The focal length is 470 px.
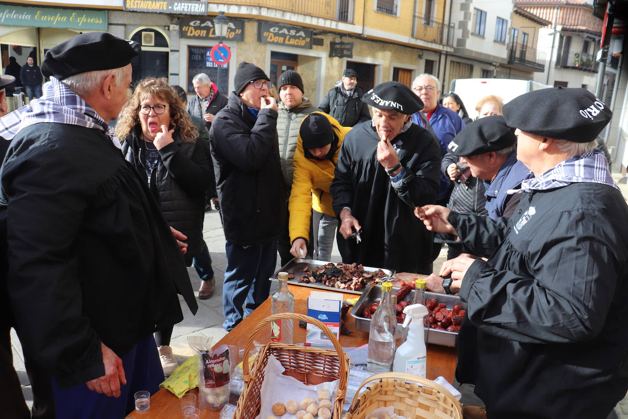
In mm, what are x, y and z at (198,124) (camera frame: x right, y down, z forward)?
(-1159, -853, 4660)

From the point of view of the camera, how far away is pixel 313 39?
56.6 feet

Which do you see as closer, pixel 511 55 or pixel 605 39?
pixel 605 39

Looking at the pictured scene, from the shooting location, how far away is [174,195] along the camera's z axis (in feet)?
11.4

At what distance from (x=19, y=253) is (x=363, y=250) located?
90.6 inches

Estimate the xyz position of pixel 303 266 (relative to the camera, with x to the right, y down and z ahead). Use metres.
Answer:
(-0.07, 0.38, 3.07)

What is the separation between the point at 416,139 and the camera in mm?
3256

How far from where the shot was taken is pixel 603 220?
1.50 meters

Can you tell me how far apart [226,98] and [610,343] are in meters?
7.38

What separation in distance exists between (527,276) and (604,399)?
1.61ft

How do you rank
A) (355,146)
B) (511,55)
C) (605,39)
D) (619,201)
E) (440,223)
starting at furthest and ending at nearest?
(511,55) → (605,39) → (355,146) → (440,223) → (619,201)

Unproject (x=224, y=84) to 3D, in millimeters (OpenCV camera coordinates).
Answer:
(-3039, -4236, 15844)

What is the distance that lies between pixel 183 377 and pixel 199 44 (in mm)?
15604

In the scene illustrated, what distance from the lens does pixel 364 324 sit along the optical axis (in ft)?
7.18

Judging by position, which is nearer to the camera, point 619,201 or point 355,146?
point 619,201

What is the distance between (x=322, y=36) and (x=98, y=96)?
16828mm

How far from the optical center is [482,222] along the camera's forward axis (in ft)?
7.66

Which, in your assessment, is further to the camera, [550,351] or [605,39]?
[605,39]

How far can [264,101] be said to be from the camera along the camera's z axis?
11.6 feet

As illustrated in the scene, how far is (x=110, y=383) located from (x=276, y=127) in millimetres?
2390

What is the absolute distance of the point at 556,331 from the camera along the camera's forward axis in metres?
1.53

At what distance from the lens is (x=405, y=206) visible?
3287 millimetres

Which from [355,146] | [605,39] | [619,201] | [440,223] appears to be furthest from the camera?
[605,39]
